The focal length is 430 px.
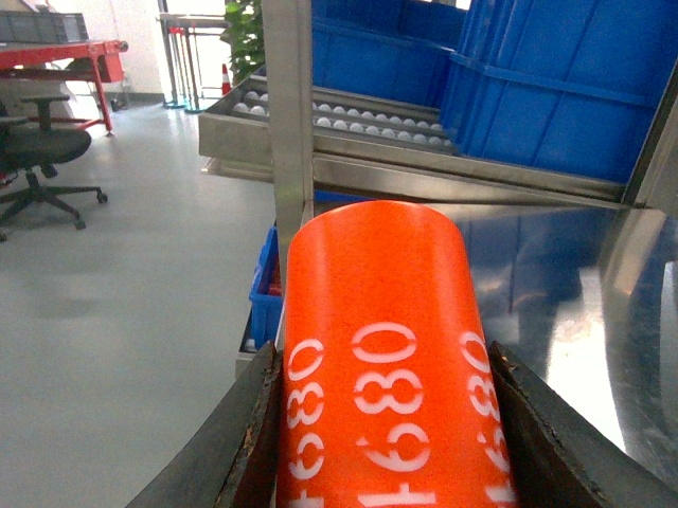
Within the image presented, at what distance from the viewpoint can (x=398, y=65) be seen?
114.5cm

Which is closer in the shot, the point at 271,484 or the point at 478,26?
the point at 271,484

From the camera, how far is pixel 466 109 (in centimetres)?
83.2

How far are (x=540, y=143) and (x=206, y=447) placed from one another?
33.57 inches

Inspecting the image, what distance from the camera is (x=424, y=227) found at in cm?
9.3

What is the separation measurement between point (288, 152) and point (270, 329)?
478mm

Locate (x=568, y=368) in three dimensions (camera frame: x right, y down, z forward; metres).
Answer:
(0.209, 0.099, 0.397)

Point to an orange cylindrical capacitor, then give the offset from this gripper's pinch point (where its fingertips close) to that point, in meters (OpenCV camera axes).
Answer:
(375, 266), offset (-0.003, -0.022, -0.015)

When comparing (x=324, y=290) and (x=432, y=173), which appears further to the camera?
(x=432, y=173)

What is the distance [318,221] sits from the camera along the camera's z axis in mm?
98

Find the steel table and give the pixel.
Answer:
(592, 285)

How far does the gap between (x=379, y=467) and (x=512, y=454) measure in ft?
0.10

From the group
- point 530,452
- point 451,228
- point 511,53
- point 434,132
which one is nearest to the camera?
point 530,452

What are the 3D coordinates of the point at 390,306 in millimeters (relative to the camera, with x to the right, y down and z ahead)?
(8, 8, 81)

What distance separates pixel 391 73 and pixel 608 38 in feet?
1.89

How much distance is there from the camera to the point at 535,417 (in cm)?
7.2

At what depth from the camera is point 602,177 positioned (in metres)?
0.81

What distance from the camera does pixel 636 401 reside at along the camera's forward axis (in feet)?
1.20

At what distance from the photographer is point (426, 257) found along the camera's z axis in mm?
88
